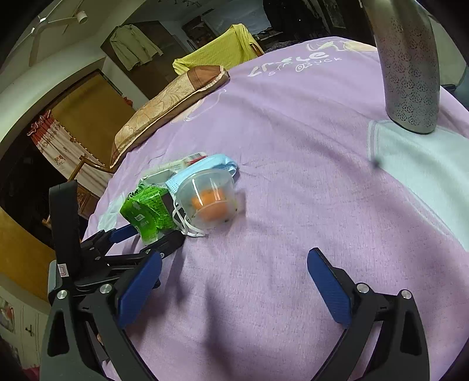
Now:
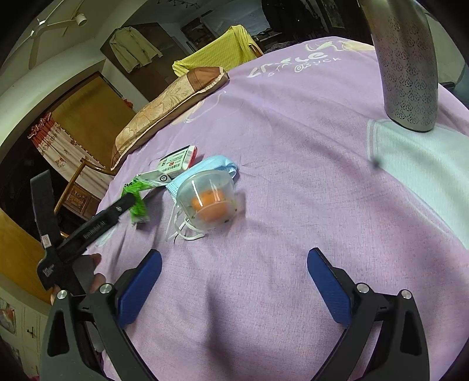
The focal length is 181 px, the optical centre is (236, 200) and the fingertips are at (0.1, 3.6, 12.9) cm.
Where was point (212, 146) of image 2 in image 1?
[212, 144]
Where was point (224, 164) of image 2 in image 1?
[223, 163]
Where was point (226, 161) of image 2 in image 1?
[226, 159]
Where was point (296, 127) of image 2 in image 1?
[297, 126]
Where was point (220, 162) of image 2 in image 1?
[220, 160]
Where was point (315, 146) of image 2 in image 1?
[315, 146]
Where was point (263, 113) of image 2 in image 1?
[264, 112]
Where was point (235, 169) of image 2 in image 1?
[235, 167]
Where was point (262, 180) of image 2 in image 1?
[262, 179]
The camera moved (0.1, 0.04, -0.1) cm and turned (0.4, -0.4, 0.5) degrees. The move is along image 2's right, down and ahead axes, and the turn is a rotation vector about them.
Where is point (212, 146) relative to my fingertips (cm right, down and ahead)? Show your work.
Same point in image 1: (212, 144)
Lens distortion: small
With the camera's turn undone = (212, 144) rotated by (-0.4, 0.4, -0.5) degrees = (213, 146)
Disparity in x = 213 − 212 = 1 px, too small to triangulate
Depth by eye ≈ 26.8 cm
Right of the camera ≈ -3.7 cm
Down from the camera ≈ -8.4 cm
Offset = (right, down, depth) − fingertips = (-3.7, -8.4, 26.8) − (0.1, 3.6, 12.9) = (-3.8, -12.0, 13.9) cm
Would closing now pinch that exact spot? no
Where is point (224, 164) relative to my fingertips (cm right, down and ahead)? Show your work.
Same point in image 1: (223, 163)
Lens distortion: small
With the camera's turn undone = (223, 163) rotated by (-0.4, 0.4, -0.5) degrees = (224, 164)
Disparity in x = 224 − 224 = 0 px, too small to triangulate
Depth by eye ≈ 18.0 cm
Right of the camera = (x − centre x) × depth ÷ focal length = (224 − 236) × 18.0 ÷ 181 = -1.2 cm
Down from the camera = (y − centre y) × depth ÷ focal length = (164 − 200) × 18.0 ÷ 181 = -3.6 cm
Offset = (right, down, depth) − fingertips = (-1.2, -3.6, 18.0) − (0.1, 3.6, 12.9) = (-1.3, -7.2, 5.1) cm
Would closing now pinch that exact spot? no
